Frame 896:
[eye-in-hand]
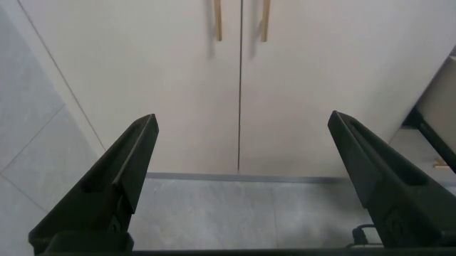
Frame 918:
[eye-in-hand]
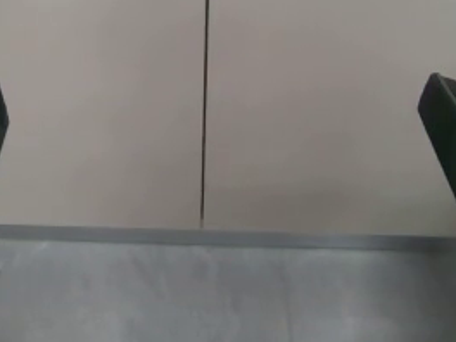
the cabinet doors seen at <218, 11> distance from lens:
0.47 m
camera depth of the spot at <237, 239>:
0.84 m
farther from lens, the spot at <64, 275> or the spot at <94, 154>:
the spot at <64, 275>
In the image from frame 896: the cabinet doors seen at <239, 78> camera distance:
0.47 m
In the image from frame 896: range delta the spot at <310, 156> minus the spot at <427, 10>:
0.27 m
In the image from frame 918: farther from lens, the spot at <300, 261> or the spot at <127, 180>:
the spot at <300, 261>
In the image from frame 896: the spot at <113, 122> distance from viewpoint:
0.58 m
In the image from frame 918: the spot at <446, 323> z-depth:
0.79 m
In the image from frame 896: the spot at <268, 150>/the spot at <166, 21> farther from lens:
the spot at <268, 150>
